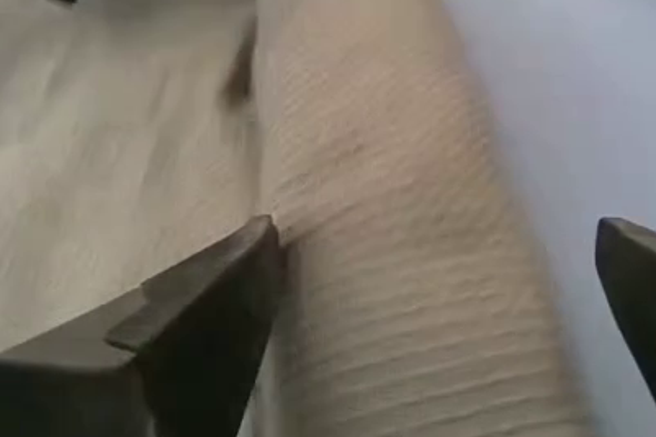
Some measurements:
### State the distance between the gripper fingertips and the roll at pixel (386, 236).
0.012 m

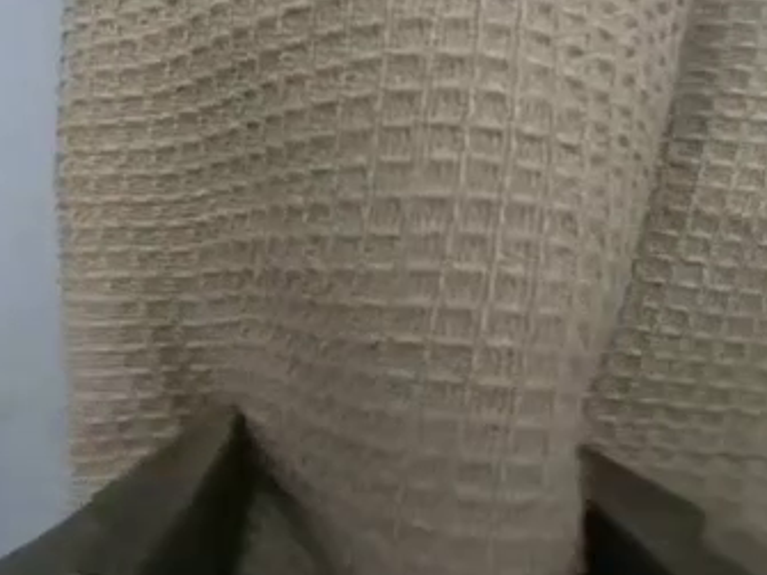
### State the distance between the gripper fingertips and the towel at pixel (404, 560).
0.030 m

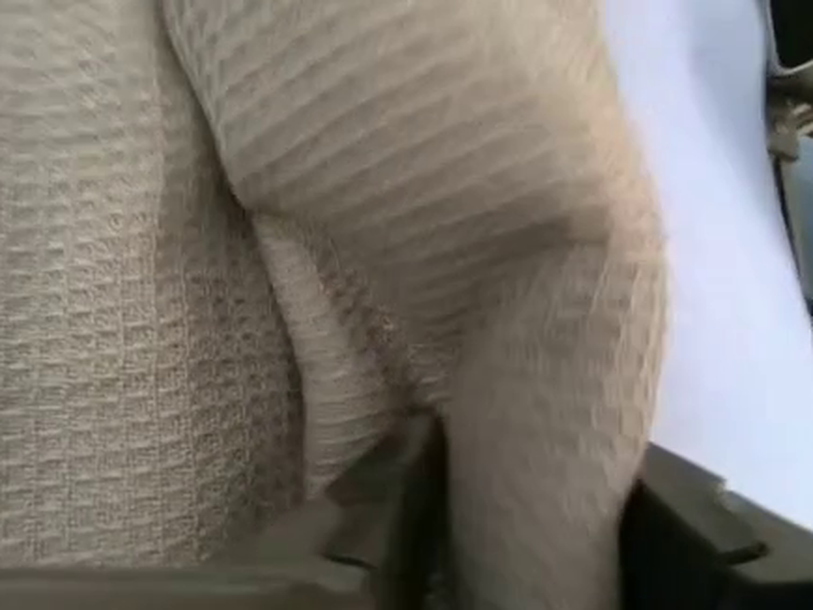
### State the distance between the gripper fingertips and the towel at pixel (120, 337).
0.064 m

